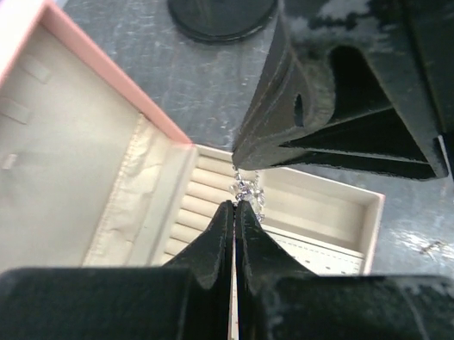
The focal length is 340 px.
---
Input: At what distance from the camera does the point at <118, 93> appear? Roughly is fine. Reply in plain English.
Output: The camera is 9 inches from the point at <118, 93>.
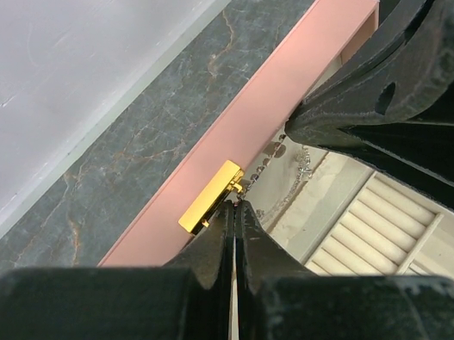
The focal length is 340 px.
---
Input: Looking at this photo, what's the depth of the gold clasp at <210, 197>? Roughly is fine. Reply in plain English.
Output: Looks like 5 inches.
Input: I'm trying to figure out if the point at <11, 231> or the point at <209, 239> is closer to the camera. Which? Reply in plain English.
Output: Should be the point at <209, 239>.
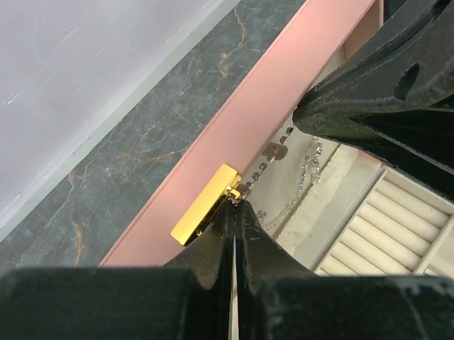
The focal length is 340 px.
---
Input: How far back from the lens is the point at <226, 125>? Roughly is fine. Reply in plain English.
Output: Its depth is about 5 inches.
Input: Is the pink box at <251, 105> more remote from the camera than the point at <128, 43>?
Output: No.
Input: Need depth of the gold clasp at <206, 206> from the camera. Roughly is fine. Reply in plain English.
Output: 5 inches or so.
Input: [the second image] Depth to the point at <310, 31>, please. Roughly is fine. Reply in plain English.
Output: Around 6 inches.
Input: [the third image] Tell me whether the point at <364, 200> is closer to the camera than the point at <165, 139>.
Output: Yes.
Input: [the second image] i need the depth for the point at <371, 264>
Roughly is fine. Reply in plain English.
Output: It's roughly 11 inches from the lens.
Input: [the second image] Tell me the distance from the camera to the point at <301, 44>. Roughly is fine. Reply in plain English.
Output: Depth: 6 inches.
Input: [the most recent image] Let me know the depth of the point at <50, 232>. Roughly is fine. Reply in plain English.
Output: The point at <50, 232> sits about 16 inches away.
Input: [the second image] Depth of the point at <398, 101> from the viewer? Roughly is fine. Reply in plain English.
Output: I'd estimate 3 inches.
